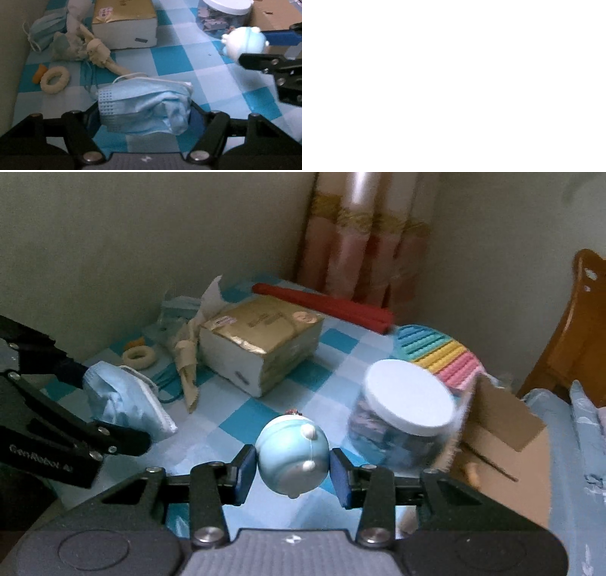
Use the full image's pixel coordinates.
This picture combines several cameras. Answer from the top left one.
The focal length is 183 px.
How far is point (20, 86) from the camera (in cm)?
23.6
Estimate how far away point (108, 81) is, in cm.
24.9
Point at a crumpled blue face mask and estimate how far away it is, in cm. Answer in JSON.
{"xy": [143, 107], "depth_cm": 12.6}
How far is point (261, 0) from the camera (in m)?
0.427
